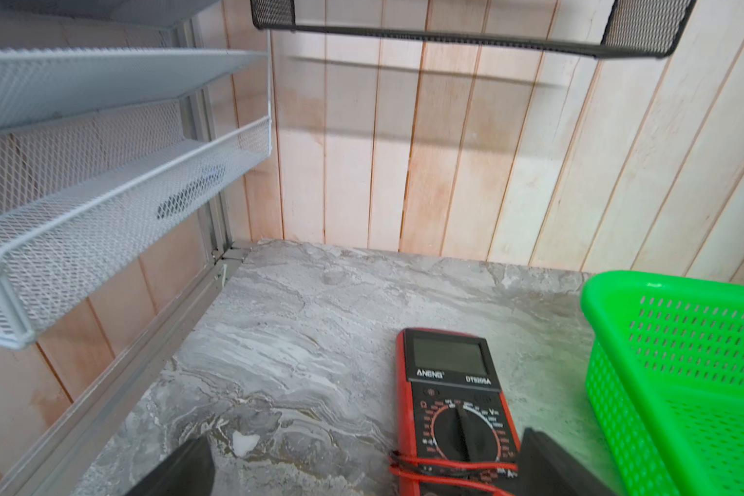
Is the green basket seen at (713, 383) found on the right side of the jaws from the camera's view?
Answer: Yes.
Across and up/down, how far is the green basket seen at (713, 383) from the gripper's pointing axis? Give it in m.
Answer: To line the gripper up with the green basket seen at (713, 383) in its own frame, it should move 0.312 meters right and 0.135 meters down.
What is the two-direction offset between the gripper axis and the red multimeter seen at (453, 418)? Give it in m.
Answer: It's 0.064 meters right and 0.115 meters down in the gripper's frame.
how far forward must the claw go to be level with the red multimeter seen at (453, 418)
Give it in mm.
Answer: Roughly 102 millimeters.
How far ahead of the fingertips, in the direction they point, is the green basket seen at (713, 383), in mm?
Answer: It's 153 millimeters.
